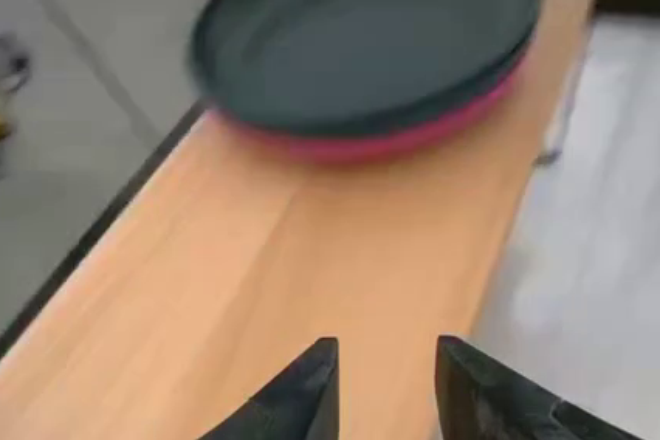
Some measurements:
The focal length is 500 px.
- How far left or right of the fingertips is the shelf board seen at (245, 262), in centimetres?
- Left by 5.8 cm
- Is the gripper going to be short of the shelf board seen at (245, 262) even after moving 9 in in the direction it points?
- Nope
